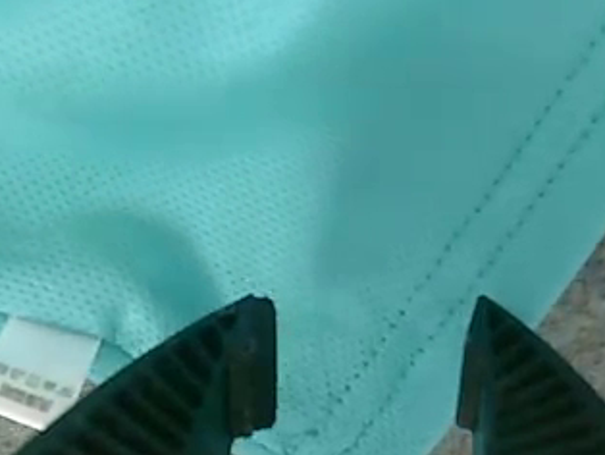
Input: Which is nearer to the camera, would you say: the point at (243, 409) or the small white care label located at (33, 373)?
1: the point at (243, 409)
2: the small white care label located at (33, 373)
Output: 1: the point at (243, 409)
Input: Which is nearer to the camera, would you say: the point at (604, 286) or the point at (480, 108)?
1: the point at (480, 108)
2: the point at (604, 286)
Output: 1: the point at (480, 108)
Input: Tell me the distance from the viewpoint to the point at (357, 207).
1: 134 mm
2: 65 mm
Output: 1: 134 mm
